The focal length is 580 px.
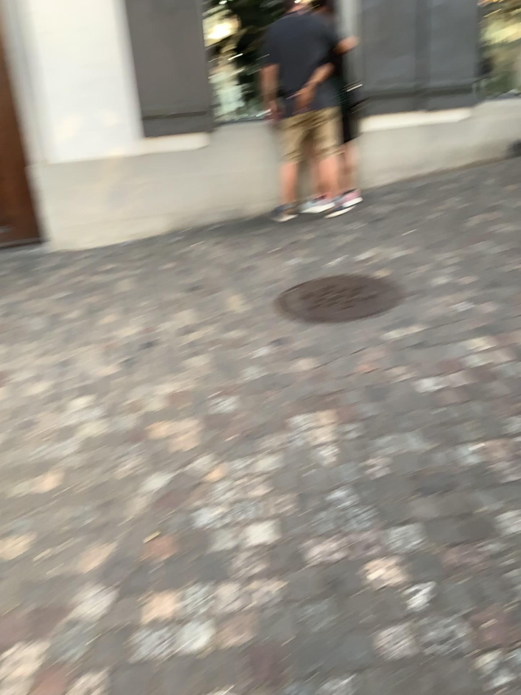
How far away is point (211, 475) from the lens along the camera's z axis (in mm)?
2055

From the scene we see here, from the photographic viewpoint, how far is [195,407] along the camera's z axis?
2469 millimetres

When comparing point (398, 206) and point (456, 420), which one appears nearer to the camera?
point (456, 420)

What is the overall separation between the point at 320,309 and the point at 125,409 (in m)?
1.27

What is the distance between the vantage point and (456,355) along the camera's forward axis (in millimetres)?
2613

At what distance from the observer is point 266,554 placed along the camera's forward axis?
1.70m

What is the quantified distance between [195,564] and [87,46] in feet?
13.4

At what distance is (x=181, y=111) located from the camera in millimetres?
4715

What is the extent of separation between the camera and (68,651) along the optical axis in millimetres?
1468

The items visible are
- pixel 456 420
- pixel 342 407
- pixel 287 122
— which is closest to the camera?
pixel 456 420

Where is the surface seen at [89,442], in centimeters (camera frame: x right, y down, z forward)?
(-67, 38, 228)

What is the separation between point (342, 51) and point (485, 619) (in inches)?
174

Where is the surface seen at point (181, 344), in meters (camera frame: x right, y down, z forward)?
(-0.41, 0.00, 3.00)

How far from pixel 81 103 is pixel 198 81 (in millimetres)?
942

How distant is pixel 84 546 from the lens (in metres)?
1.78

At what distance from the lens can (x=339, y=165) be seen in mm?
4848

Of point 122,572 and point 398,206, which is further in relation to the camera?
point 398,206

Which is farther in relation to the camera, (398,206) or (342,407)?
(398,206)

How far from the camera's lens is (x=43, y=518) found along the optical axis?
75.0 inches

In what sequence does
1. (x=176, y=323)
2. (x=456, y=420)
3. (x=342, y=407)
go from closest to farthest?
(x=456, y=420), (x=342, y=407), (x=176, y=323)

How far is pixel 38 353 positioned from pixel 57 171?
214cm

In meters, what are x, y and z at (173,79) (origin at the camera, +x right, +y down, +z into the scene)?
(-0.70, -2.11, 4.60)

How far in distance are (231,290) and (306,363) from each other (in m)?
1.08
